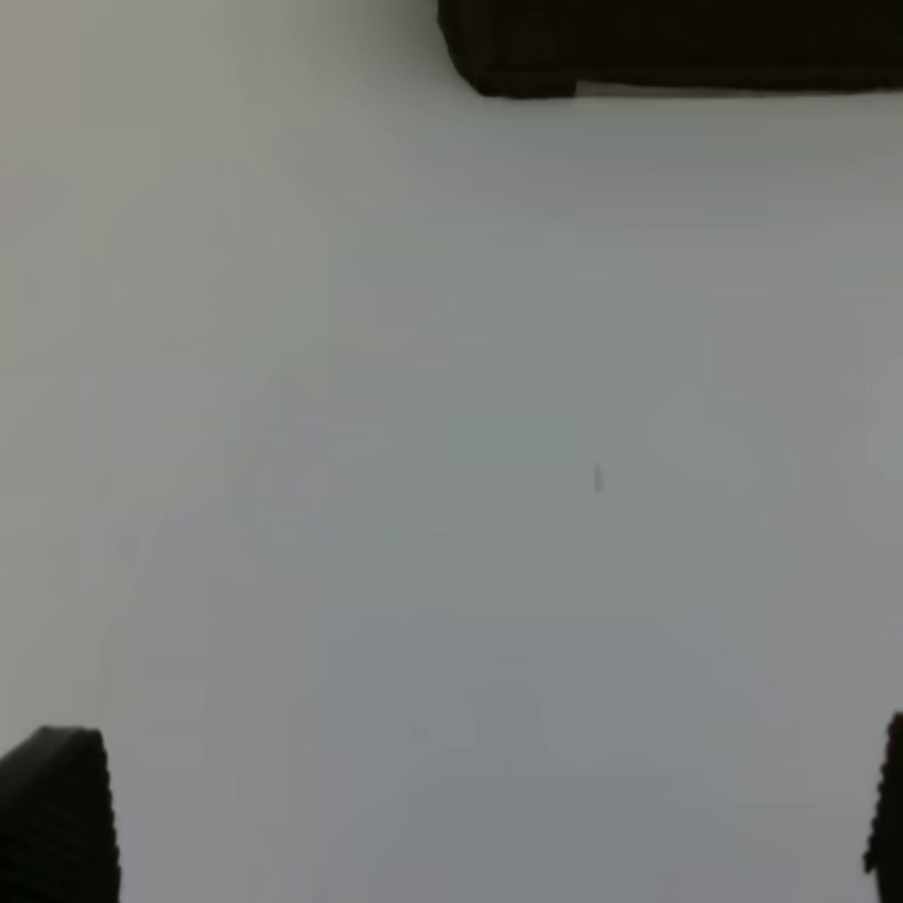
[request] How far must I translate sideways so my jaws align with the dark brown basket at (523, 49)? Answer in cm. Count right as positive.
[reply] 2.4
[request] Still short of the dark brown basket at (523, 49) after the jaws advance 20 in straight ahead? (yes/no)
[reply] no
